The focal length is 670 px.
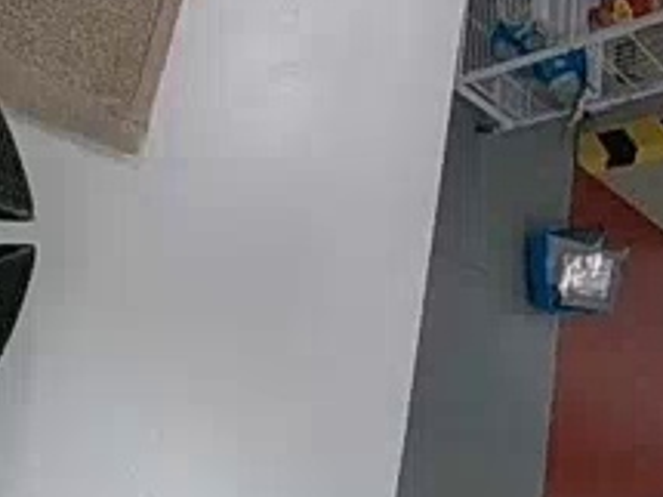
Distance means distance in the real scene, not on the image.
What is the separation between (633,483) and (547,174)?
3.370 ft

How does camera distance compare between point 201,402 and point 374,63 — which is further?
point 374,63

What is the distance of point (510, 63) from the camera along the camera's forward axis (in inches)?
58.70

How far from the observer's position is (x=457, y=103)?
1.750m

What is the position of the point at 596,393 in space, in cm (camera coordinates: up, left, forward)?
(-43.5, -79.0, 211.7)

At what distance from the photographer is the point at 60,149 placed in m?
0.229

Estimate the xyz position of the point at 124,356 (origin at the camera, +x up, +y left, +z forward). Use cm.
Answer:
(-3.9, 7.6, 23.9)

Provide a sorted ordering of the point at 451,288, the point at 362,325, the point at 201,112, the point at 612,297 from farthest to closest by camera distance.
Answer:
the point at 612,297
the point at 451,288
the point at 362,325
the point at 201,112

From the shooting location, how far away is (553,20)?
1894 millimetres

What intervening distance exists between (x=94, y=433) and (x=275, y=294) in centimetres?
9.6

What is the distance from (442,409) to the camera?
1611mm

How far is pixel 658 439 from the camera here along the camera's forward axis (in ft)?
7.779

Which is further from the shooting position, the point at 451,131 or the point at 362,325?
the point at 451,131

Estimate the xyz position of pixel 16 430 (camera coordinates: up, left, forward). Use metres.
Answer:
(-0.060, 0.103, 0.210)

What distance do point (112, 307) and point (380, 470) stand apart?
0.513 feet

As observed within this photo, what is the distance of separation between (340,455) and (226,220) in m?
0.119

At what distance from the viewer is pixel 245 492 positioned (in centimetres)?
26.9

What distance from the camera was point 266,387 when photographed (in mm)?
281

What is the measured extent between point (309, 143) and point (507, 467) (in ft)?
5.388

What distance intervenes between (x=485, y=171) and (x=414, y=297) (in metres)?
1.519

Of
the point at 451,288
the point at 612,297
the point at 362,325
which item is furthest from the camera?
the point at 612,297

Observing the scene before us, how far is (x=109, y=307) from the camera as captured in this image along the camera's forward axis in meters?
0.236

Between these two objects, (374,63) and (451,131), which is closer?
(374,63)
